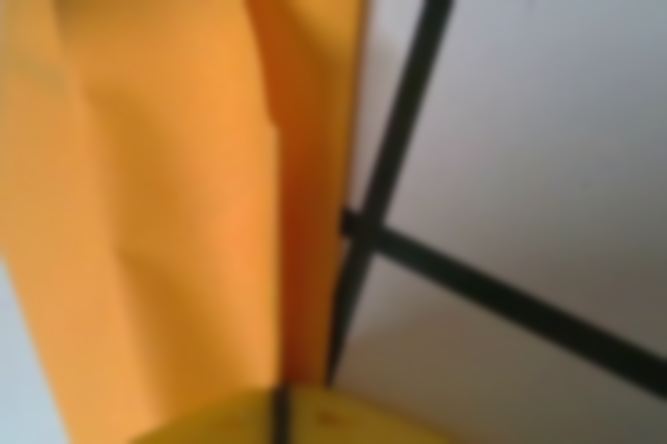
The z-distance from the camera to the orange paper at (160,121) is 4.0 inches.
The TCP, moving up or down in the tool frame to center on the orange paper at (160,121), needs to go 1.5 inches up.
